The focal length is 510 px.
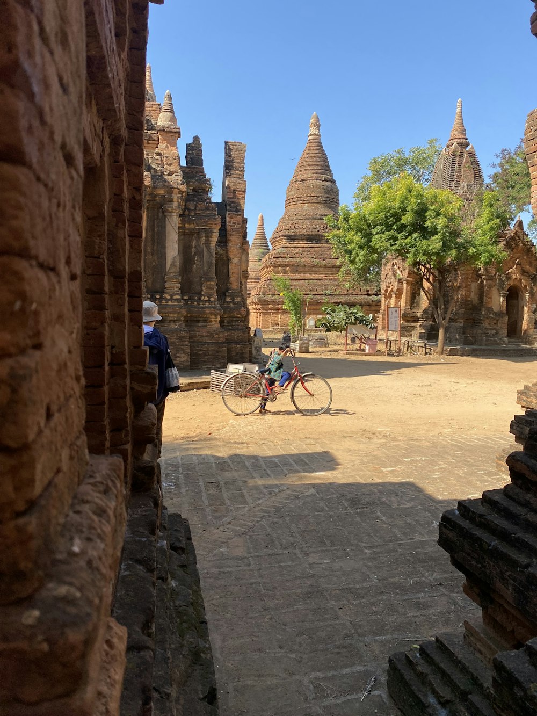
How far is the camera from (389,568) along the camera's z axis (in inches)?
133

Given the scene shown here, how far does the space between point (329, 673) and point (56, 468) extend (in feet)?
6.85

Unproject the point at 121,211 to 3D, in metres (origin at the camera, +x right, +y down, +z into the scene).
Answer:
(-0.61, -0.61, 2.12)

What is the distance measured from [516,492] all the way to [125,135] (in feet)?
7.58

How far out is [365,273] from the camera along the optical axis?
930 inches

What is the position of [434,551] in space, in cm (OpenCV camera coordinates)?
(117, 137, 362)

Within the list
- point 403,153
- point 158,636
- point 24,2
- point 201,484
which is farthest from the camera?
point 403,153

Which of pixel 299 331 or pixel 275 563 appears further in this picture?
pixel 299 331

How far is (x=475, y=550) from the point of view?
2225 mm

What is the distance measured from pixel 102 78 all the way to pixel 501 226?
21.7 meters

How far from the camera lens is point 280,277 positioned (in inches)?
966

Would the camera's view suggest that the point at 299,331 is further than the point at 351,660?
Yes

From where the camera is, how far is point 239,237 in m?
13.2

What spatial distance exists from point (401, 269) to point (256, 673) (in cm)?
2234

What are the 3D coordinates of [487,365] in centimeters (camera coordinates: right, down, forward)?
(731, 25, 1705)

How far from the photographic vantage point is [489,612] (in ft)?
7.24

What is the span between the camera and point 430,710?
2080 mm

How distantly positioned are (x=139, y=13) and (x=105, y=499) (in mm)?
2428

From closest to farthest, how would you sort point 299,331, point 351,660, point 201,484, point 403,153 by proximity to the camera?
point 351,660
point 201,484
point 299,331
point 403,153

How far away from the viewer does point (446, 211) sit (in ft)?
57.5

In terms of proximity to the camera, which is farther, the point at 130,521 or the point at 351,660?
the point at 351,660

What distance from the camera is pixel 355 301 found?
2531 centimetres

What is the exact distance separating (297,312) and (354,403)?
13.4 meters
